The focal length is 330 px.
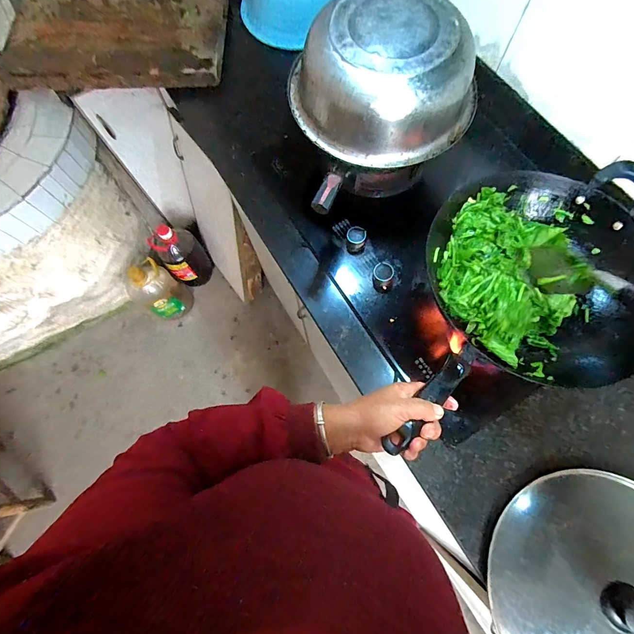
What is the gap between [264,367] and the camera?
55.92 inches

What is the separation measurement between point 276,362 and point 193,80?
0.988 metres

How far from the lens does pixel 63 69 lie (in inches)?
32.64

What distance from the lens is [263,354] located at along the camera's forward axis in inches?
56.12

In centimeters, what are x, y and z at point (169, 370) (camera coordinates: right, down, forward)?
(-64.8, 23.6, 144.2)

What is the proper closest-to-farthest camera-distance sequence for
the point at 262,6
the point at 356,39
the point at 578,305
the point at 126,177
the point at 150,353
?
the point at 356,39, the point at 578,305, the point at 262,6, the point at 126,177, the point at 150,353

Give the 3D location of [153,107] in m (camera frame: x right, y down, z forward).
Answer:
(-0.493, -0.627, 1.017)

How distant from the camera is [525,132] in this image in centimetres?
73.5

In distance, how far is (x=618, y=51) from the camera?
0.535 m

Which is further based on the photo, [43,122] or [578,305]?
[43,122]

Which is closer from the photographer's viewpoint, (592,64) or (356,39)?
(356,39)

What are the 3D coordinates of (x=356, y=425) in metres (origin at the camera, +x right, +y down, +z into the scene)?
(0.042, 0.118, 0.354)

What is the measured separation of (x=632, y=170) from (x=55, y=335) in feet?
5.997

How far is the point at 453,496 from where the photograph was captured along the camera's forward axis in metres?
0.546

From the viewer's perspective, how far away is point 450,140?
56.2cm

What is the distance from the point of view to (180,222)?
4.621 ft

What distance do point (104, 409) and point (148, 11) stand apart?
1354mm

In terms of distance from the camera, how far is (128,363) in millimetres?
1418

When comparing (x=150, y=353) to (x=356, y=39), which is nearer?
(x=356, y=39)

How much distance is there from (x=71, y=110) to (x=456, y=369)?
1.106 metres

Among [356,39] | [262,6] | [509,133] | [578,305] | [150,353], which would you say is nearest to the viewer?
[356,39]

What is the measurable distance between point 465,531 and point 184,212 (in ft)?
4.547

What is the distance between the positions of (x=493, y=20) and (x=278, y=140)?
1.569 ft
